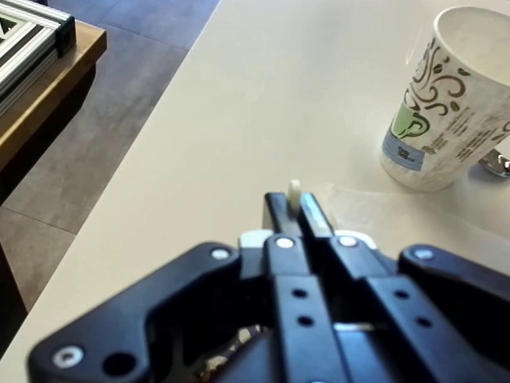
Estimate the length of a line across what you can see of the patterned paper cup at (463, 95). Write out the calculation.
Actual size ≈ 7.8 cm
Edge pixels: (426, 48), (500, 142)
Size in the image = √((500 − 426)² + (142 − 48)²) = 120 px
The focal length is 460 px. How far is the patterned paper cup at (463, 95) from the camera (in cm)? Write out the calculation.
Distance from the camera = focal length × actual size / size in the image = 460 × 7.8 / 120 = 29.9 cm
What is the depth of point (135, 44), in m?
1.775
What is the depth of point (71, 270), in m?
0.274
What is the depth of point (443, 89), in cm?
28.5
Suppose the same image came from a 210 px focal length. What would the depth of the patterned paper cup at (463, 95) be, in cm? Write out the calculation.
Distance from the camera = focal length × actual size / size in the image = 210 × 7.8 / 120 = 13.7 cm
